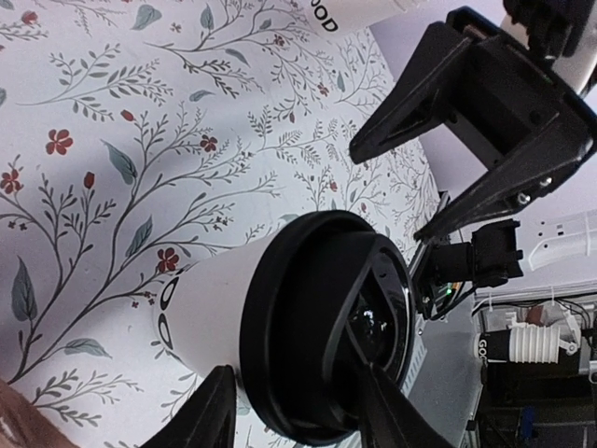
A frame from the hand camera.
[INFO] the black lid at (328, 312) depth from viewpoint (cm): 8.5
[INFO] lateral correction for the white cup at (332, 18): right
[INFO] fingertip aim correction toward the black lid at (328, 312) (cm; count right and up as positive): [0.9, 2.7]
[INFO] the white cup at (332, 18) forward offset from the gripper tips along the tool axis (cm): 34.1
